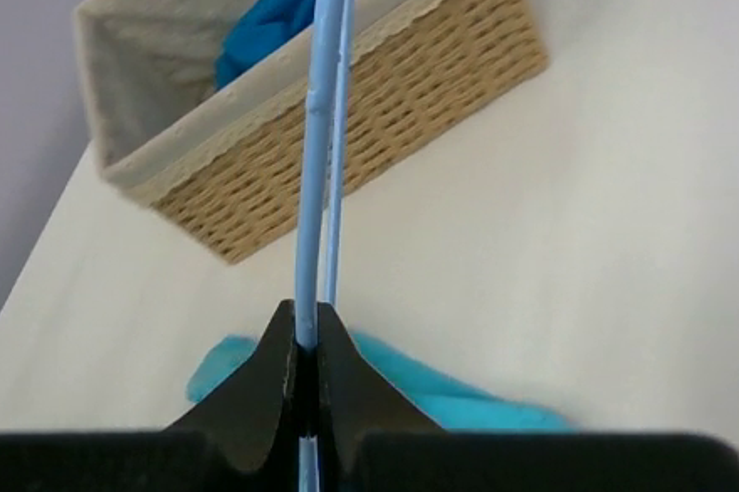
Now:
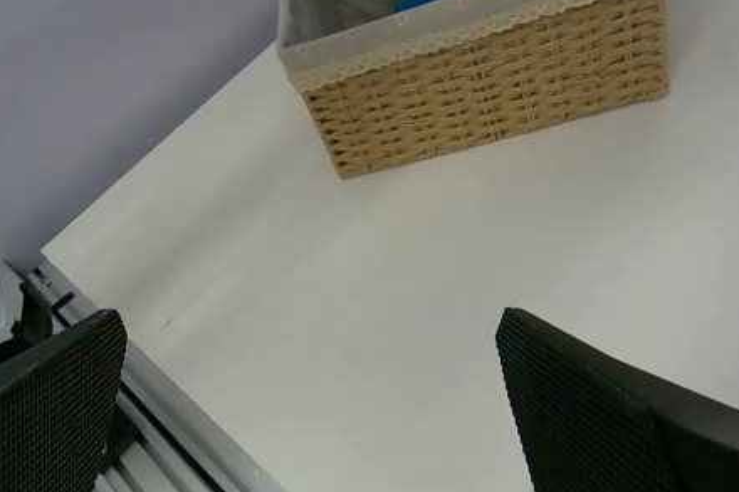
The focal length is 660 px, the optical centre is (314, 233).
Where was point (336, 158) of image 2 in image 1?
[217, 248]
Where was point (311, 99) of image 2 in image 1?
[163, 206]
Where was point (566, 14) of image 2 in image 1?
[414, 25]
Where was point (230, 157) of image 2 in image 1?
[103, 267]
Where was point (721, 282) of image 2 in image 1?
[681, 287]
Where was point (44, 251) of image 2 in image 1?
out of view
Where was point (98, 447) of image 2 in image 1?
on the gripper
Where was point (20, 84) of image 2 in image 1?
out of view
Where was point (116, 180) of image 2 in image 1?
out of view
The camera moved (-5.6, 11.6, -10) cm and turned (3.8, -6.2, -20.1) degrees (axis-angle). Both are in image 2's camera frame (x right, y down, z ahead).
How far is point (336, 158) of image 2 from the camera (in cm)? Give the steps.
Same point in image 1: (217, 248)
Lens distortion: small
Corrected for the turn = (217, 248) rotated by (-3.8, 6.2, 20.1) degrees = (281, 269)
Shift in y = 269 - 158 = 111 px
Pixels from centre = 269 - 233 = 36 px
Depth = (focal length * move down - pixels from centre * move ahead) / shift = (660 * 11.6 - 36 * (-10)) / 111 = (7656 - (-360)) / 111 = 8016 / 111 = 72.2 cm
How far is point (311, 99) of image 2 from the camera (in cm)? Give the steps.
Same point in image 1: (163, 206)
Lens distortion: small
Corrected for the turn = (163, 206) rotated by (-3.8, 6.2, 20.1) degrees = (246, 212)
Shift in y = 212 - 99 = 113 px
Pixels from centre = 212 - 233 = -21 px
Depth = (focal length * move down - pixels from centre * move ahead) / shift = (660 * 11.6 - (-21) * (-10)) / 113 = (7656 - 210) / 113 = 7446 / 113 = 65.9 cm
